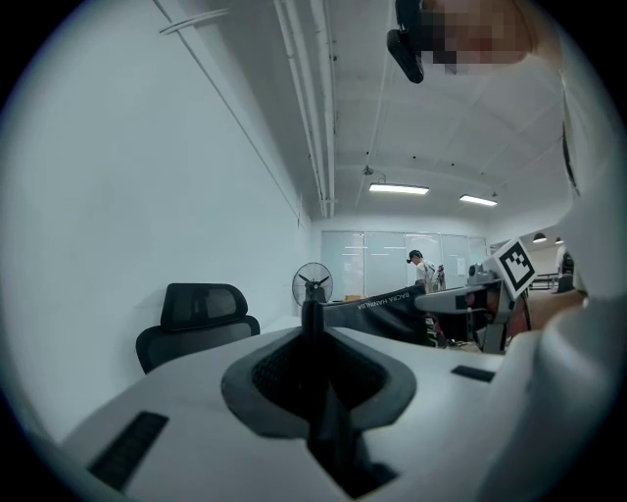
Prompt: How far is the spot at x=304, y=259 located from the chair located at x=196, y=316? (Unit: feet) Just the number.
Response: 8.4

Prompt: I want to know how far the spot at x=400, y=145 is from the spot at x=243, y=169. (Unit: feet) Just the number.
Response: 10.7

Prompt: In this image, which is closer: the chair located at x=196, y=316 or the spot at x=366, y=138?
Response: chair located at x=196, y=316

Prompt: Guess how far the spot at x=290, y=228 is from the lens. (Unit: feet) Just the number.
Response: 6.9

